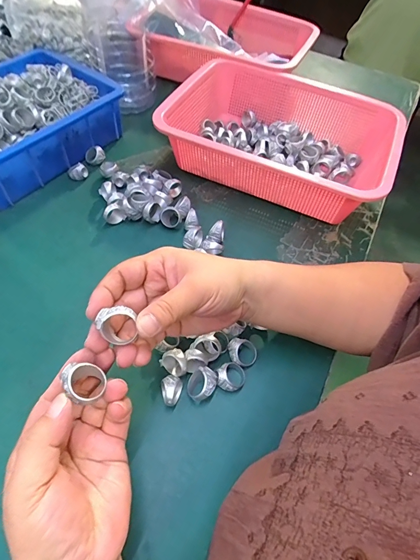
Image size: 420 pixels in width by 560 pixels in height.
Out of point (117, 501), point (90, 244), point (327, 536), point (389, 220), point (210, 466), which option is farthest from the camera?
point (389, 220)

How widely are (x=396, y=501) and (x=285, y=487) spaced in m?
0.070

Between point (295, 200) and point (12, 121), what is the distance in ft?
1.224

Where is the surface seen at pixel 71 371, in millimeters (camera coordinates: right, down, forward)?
(-87, 57, 210)

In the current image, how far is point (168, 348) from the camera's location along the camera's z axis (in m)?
0.325

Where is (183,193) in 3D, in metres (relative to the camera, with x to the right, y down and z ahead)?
(-0.037, -0.120, 0.464)

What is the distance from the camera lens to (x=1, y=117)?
0.414 meters

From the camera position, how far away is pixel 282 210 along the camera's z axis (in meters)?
0.456

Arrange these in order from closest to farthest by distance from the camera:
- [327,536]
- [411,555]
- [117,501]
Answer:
[411,555]
[327,536]
[117,501]

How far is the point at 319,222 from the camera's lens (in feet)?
1.472

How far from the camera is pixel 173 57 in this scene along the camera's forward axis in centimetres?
55.6

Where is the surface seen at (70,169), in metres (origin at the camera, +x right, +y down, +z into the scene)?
(-0.191, -0.151, 0.460)

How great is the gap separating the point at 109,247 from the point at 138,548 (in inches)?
11.63

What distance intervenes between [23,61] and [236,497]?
0.613m

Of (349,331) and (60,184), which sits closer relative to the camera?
(349,331)

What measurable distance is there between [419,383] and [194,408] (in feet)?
0.607

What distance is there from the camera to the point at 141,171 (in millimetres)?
458

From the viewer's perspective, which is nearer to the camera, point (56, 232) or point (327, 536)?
point (327, 536)

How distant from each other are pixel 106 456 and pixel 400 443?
0.585 feet

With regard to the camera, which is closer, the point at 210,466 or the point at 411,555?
the point at 411,555

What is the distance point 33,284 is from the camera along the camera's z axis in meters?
0.369

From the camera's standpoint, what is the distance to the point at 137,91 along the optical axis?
0.557m

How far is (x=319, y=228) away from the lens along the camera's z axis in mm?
446
